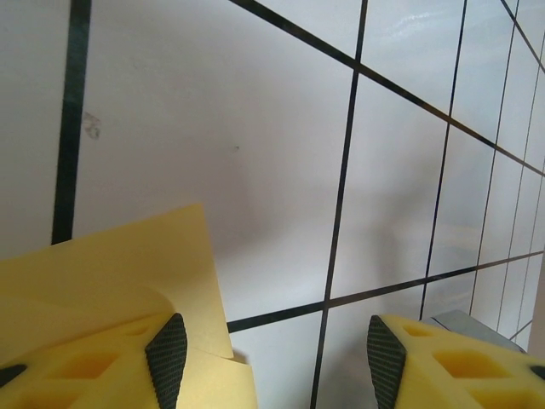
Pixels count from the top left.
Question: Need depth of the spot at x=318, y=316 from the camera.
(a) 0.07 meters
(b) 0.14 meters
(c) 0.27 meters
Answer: b

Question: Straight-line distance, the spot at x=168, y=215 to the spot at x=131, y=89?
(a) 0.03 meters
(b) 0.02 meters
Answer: a

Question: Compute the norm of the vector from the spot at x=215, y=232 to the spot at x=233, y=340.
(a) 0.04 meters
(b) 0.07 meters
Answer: a

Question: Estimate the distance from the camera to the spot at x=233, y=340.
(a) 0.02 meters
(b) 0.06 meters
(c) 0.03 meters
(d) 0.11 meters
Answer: d

